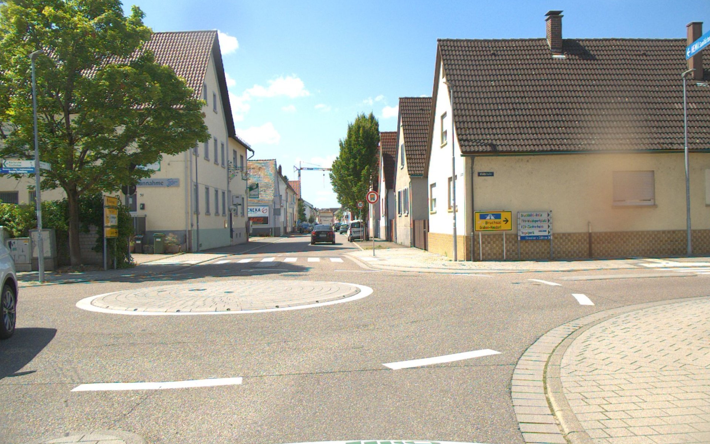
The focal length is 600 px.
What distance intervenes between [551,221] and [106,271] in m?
16.1

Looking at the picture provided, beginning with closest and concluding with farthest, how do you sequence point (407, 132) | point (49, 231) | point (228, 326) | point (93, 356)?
point (93, 356)
point (228, 326)
point (49, 231)
point (407, 132)

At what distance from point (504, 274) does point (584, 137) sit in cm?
820

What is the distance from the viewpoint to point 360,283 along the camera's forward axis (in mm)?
14447

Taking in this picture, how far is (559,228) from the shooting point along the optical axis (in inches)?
875

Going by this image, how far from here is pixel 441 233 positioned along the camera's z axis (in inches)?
1052

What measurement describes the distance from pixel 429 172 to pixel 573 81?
26.2 feet

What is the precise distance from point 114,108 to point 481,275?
13740 millimetres

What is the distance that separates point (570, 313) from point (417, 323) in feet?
8.59

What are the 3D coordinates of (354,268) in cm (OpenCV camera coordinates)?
(-1, 152, 2038)

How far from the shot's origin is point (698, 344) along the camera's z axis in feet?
22.6

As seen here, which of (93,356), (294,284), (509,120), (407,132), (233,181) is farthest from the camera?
(233,181)

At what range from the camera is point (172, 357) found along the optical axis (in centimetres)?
687

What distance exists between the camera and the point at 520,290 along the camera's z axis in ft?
41.4

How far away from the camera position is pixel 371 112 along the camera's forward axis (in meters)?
50.3

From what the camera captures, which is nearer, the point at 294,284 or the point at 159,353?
the point at 159,353

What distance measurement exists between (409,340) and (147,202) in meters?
29.8

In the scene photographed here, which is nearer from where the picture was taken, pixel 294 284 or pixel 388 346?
pixel 388 346

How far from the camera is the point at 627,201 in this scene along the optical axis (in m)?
22.6

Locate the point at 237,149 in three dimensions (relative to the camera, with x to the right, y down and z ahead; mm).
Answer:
(-9696, -5693, 49505)

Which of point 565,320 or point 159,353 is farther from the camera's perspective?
point 565,320

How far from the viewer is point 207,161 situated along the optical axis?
127 feet

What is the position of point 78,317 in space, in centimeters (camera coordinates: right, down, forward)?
(-455, 150, 994)
